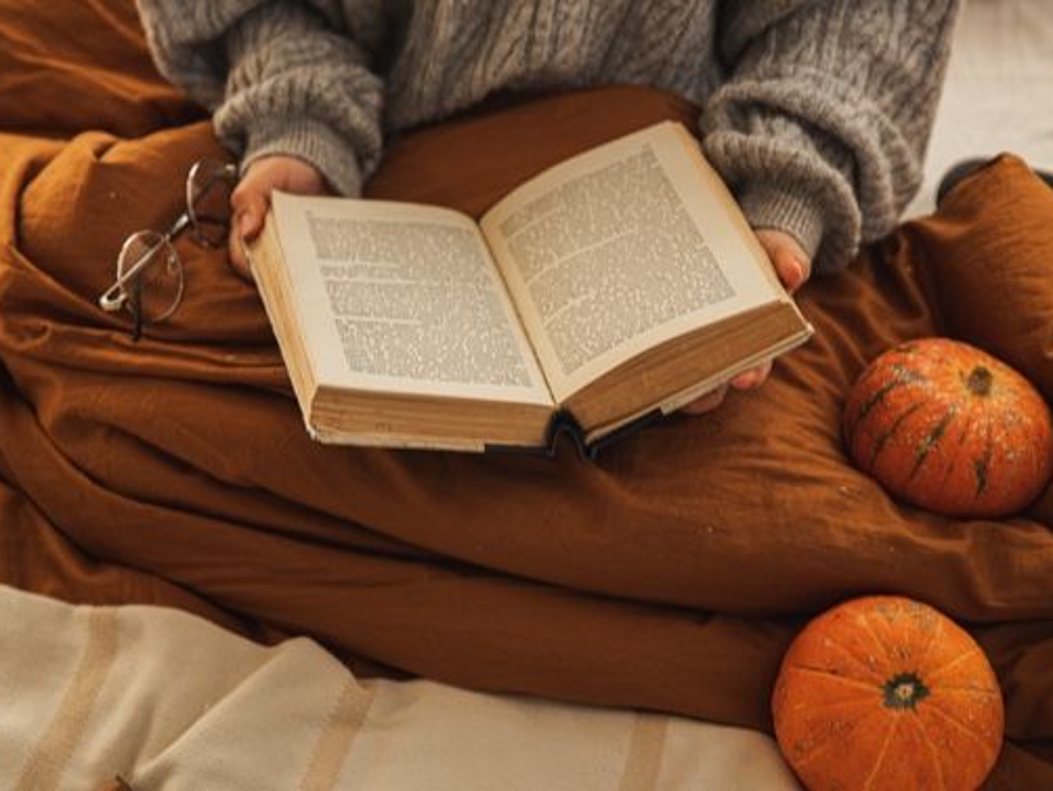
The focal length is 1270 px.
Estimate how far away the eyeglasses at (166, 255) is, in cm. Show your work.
Opposite edges: (232, 163), (132, 338)
Actual size ≈ 15.7 cm
Size in the image = sqrt((232 - 132)^2 + (338 - 163)^2) = 202 px
Depth = focal length * actual size / size in the image = 1270 * 15.7 / 202 = 98.7 cm
